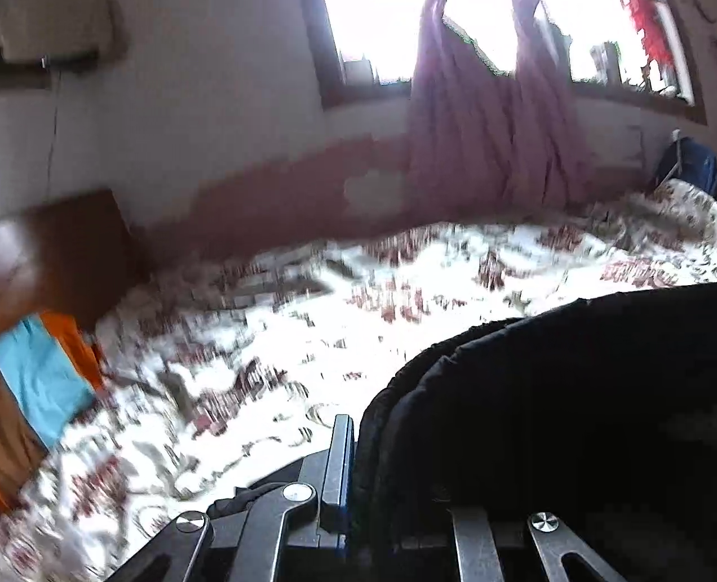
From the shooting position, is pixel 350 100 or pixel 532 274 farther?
pixel 350 100

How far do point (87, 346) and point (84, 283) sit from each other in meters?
0.397

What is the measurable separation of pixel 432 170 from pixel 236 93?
76.7cm

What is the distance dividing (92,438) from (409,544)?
651mm

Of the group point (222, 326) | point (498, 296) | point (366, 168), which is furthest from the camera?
point (366, 168)

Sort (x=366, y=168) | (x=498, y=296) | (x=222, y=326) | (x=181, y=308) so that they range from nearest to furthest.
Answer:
(x=498, y=296), (x=222, y=326), (x=181, y=308), (x=366, y=168)

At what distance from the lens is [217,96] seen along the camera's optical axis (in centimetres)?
107.3

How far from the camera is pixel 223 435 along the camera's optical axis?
13.56 inches

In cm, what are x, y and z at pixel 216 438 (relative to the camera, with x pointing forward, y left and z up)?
(34.6, 16.5, -16.4)

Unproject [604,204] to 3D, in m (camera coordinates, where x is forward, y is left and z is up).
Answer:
(1.045, -0.918, 0.362)

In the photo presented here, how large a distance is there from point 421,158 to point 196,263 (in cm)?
86.9

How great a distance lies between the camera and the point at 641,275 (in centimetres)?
44.0

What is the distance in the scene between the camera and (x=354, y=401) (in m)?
0.337

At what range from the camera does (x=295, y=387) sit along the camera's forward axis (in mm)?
376

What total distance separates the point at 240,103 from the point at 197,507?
4.122 feet

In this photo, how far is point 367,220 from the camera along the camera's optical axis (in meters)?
1.226

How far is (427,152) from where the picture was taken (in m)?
1.132

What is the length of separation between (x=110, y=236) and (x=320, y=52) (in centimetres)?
101.9

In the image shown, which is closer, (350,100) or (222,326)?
(222,326)

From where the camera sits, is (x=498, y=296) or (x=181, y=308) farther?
(x=181, y=308)

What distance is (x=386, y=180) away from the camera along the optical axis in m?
1.176

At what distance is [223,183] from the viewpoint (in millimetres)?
1189

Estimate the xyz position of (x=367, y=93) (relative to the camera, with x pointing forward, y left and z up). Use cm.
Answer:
(107.6, -2.7, 69.8)
